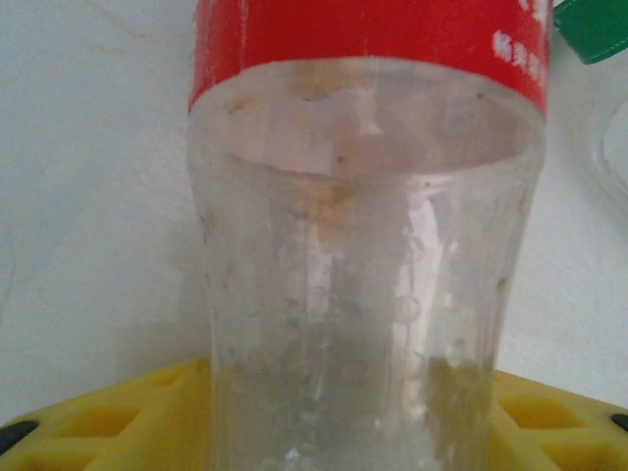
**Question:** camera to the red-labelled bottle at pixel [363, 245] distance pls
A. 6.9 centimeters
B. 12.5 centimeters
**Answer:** A

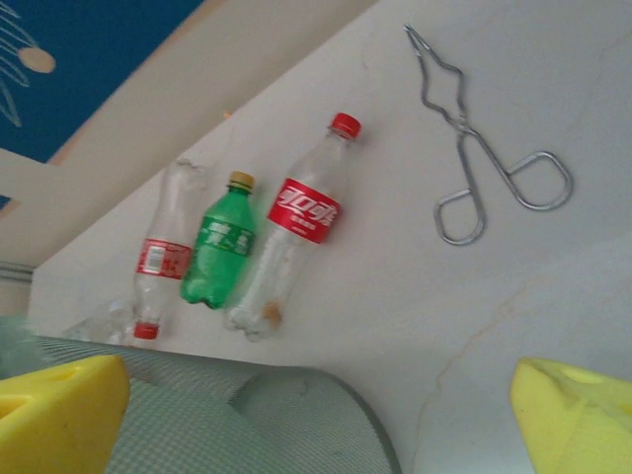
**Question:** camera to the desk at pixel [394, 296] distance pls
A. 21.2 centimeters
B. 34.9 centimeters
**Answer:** B

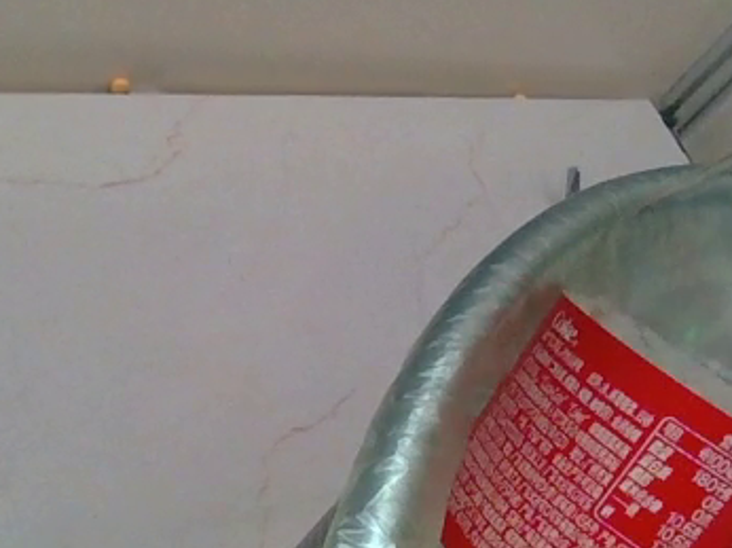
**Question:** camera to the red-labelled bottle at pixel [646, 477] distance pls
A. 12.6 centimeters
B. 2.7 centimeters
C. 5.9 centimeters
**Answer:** A

